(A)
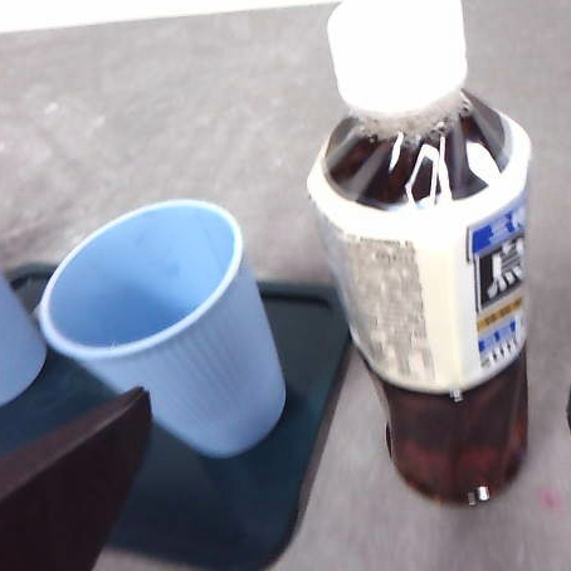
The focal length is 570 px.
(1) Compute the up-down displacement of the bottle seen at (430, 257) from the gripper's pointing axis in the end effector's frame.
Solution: Looks like 2.2 cm up.
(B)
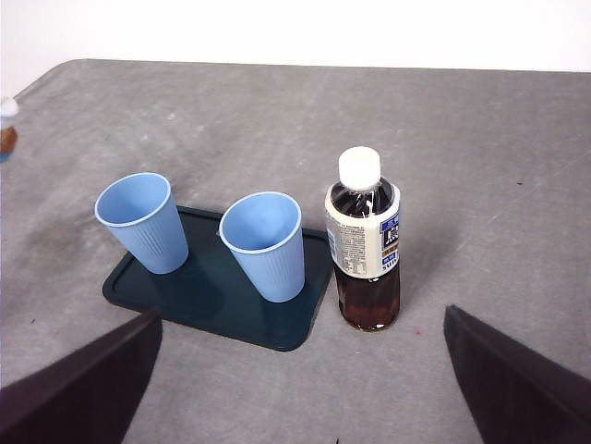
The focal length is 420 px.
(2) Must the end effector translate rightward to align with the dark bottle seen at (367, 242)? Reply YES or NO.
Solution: YES
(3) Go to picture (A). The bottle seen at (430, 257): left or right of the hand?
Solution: Right, I think.
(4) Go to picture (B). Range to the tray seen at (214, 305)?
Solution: The tray seen at (214, 305) sits about 47.4 cm away.
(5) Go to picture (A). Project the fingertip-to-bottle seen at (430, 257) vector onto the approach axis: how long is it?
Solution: 3.2 cm ahead.
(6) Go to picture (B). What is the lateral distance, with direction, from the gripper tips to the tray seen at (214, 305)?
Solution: 10.2 cm to the left, roughly.
